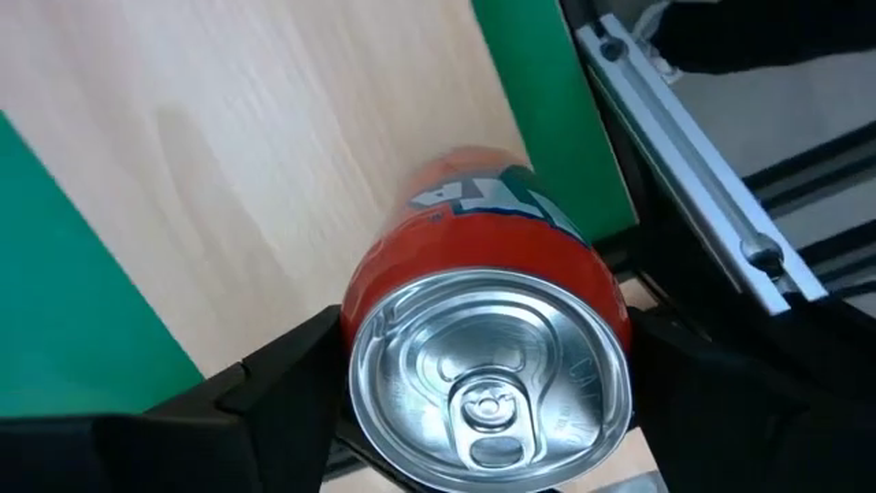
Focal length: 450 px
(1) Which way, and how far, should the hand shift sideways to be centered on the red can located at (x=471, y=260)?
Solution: 0.005 m left.
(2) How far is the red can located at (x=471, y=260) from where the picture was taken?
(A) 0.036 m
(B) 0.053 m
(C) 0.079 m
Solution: (C)
